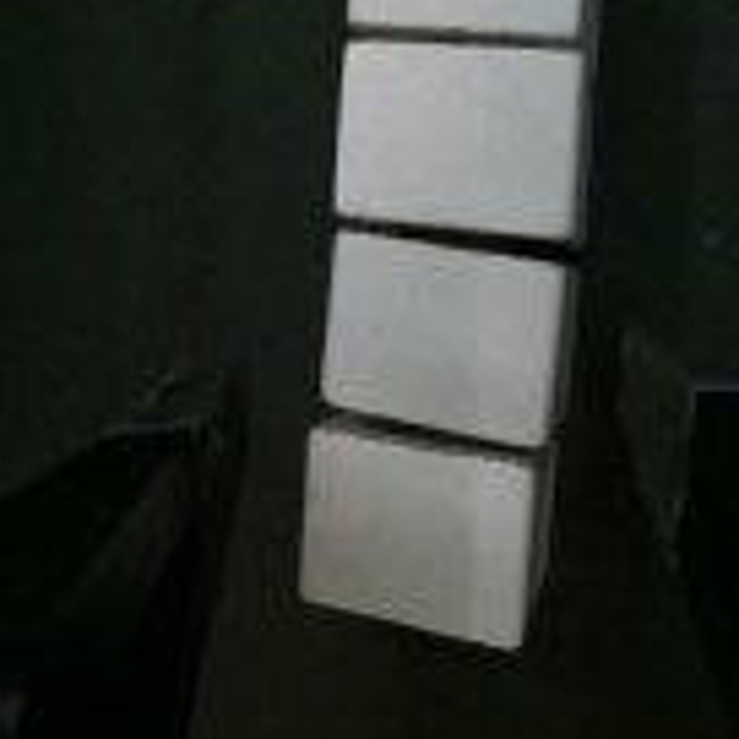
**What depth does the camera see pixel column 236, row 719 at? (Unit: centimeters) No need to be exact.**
19 cm

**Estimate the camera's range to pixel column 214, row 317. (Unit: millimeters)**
187 mm

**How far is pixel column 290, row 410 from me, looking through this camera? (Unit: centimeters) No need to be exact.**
18 cm

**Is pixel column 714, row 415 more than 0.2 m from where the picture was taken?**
no

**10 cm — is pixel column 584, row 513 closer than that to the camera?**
no

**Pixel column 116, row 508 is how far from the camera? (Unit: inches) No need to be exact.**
4 in

